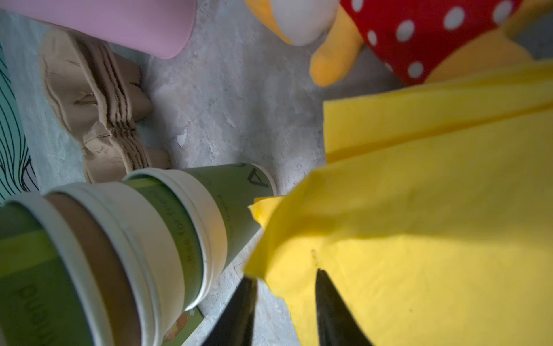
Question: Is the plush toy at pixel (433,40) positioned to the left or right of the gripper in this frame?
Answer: Relative to my fingers, the plush toy at pixel (433,40) is on my right.

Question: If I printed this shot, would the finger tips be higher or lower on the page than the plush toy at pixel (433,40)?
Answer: In the shot, the finger tips appear lower than the plush toy at pixel (433,40).

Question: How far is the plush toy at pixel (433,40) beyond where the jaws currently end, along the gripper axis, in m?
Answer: The axial distance from the jaws to the plush toy at pixel (433,40) is 0.052 meters.

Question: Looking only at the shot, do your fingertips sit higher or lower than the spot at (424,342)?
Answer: In the shot, the fingertips appear higher than the spot at (424,342).

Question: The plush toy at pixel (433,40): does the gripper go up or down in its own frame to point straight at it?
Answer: In the tool frame, the vertical direction toward the plush toy at pixel (433,40) is up.

